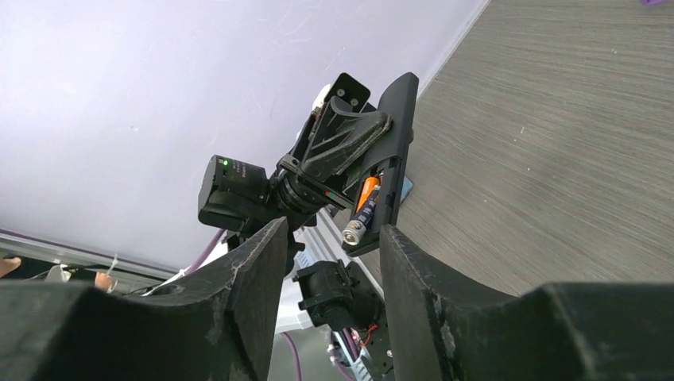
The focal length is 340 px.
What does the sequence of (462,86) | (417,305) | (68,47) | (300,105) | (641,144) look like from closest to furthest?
(417,305), (641,144), (68,47), (462,86), (300,105)

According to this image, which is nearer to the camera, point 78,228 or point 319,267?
point 319,267

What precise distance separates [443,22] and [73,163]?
2.506 ft

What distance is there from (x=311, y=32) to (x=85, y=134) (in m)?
0.430

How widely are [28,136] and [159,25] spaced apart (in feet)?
0.897

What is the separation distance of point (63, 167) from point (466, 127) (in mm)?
694

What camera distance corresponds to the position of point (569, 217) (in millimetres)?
418

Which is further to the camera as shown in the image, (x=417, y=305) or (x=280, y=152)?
(x=280, y=152)

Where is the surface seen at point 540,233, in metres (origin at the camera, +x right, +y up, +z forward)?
(0.257, -0.054, 0.435)

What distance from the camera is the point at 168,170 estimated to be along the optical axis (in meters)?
0.654

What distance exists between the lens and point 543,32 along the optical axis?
1.803 ft

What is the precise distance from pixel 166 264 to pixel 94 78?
0.399m

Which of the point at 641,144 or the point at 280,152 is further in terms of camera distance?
the point at 280,152

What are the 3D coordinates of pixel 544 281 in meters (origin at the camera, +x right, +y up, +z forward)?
(0.248, -0.108, 0.410)

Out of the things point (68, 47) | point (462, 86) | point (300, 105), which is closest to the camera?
point (68, 47)

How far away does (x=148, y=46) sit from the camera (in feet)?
1.797

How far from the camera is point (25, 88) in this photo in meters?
0.513

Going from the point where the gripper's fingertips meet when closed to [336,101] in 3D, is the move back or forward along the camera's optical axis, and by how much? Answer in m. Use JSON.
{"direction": "forward", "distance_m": 0.175}

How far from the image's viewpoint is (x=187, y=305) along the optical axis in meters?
0.053

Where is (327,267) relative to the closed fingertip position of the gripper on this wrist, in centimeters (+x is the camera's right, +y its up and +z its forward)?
(-1.5, -9.7, 36.4)

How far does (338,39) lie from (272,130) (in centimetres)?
22.0

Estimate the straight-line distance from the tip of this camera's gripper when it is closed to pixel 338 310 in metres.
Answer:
0.365

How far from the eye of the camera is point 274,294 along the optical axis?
0.383ft

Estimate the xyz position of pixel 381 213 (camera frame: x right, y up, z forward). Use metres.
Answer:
(0.023, -0.012, 0.185)

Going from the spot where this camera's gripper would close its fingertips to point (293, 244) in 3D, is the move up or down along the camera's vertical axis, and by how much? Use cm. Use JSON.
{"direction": "down", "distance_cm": 4.2}

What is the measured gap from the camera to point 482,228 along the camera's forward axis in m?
0.496

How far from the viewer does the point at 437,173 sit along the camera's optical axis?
596mm
